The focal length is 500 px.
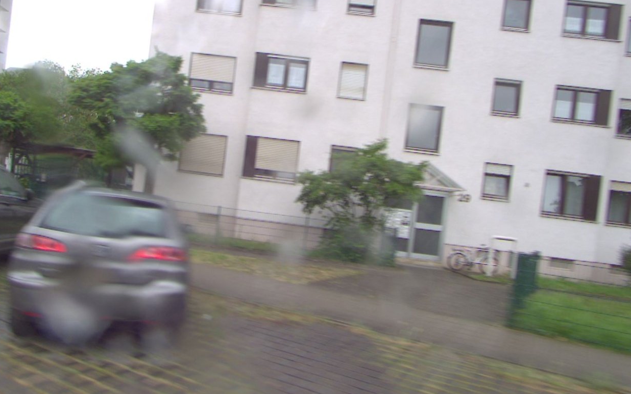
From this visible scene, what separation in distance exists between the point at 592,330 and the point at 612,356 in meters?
0.95

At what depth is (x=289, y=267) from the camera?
38.5 ft

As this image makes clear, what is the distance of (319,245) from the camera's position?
1719 centimetres

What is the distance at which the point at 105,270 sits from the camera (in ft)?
13.7

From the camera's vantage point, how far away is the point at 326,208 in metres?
15.4

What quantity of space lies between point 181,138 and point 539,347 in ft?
43.3

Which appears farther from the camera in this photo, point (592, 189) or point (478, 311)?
point (592, 189)

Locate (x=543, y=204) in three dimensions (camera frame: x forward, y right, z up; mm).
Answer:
(17724, 7490, -242)

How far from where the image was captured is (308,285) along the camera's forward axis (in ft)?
30.8

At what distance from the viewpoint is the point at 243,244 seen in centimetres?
1450

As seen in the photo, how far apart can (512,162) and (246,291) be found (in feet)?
40.9

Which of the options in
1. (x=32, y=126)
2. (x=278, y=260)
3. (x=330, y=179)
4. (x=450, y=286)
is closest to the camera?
(x=450, y=286)

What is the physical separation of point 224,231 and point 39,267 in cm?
1375

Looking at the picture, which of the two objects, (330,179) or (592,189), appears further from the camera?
(592,189)

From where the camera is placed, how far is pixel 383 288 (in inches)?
407

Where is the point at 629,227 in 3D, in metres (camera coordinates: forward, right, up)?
(18.77, 10.75, -1.02)

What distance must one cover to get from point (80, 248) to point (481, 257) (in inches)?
569

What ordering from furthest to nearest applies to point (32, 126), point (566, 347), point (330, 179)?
point (32, 126) > point (330, 179) > point (566, 347)

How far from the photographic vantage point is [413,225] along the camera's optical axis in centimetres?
1738

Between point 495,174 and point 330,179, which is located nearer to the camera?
point 330,179

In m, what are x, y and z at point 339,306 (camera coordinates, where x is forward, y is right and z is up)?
(7.77, 0.36, -1.62)

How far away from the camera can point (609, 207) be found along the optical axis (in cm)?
1866

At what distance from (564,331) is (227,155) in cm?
1263
